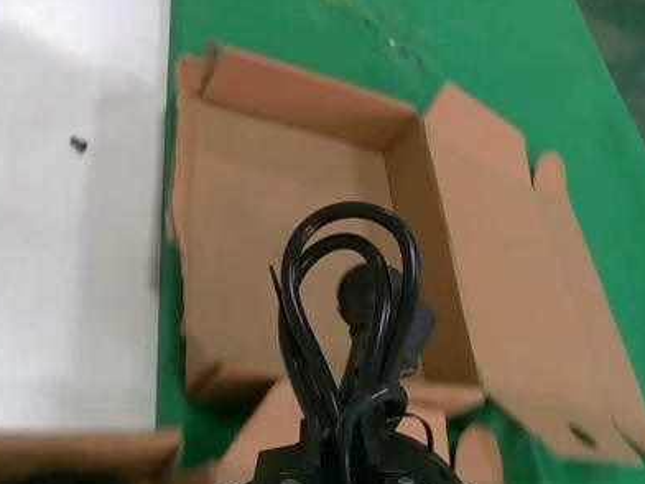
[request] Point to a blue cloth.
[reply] No blue cloth visible.
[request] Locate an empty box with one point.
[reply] [260, 190]
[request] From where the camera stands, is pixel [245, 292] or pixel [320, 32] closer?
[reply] Pixel [245, 292].
